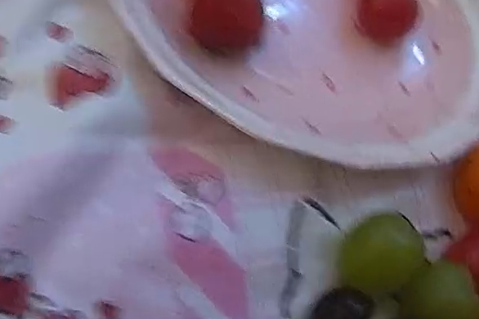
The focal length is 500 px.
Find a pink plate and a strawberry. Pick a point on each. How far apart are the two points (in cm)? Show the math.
Pink plate: at (320, 91), depth ≈ 21.9 cm
Strawberry: at (224, 20), depth ≈ 19.4 cm
Gap across the image ≈ 4.9 cm
Depth gap = 21.9 − 19.4 = 2.5 cm
Total distance = √(gap across the image² + depth gap²) = √(4.9² + 2.5²) = 5.5 cm
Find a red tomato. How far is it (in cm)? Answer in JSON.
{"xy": [387, 9], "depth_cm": 21.6}
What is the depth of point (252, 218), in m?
0.18
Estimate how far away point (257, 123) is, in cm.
17.6
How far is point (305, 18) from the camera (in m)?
0.23
